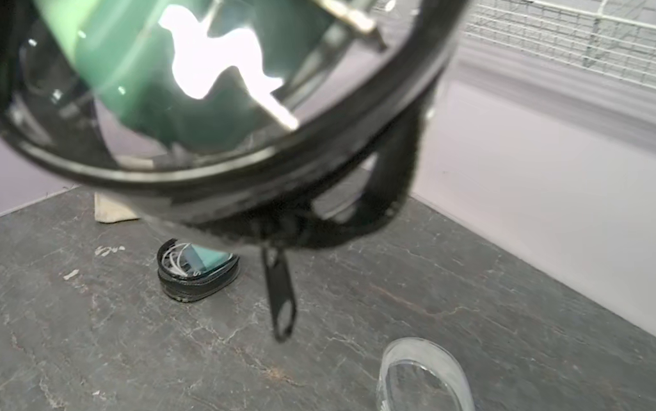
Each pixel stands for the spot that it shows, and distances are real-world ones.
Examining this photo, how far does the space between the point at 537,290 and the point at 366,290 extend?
0.695 ft

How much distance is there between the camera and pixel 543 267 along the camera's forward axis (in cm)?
64.7

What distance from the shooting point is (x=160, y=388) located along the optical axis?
394 millimetres

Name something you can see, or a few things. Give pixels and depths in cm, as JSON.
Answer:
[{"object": "empty white case", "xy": [427, 404], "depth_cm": 44.3}]

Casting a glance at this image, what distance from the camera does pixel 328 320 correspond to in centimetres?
49.9

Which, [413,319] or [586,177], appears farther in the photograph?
[586,177]

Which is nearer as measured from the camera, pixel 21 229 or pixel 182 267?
pixel 182 267

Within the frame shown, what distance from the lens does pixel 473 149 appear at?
65.8cm

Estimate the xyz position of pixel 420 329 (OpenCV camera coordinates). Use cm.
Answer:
(9.6, 12.7, 51.5)

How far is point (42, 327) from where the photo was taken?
0.413 m

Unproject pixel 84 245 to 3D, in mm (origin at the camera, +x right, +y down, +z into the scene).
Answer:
(-321, 50, 513)

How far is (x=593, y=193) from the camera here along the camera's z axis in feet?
1.910

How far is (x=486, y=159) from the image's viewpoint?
65.2 centimetres

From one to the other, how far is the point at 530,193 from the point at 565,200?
3.8 cm

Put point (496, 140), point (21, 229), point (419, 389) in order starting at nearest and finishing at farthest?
point (419, 389) < point (21, 229) < point (496, 140)

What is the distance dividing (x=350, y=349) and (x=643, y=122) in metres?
0.380

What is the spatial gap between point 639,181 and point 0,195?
0.816 meters

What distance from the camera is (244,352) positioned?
1.454 feet
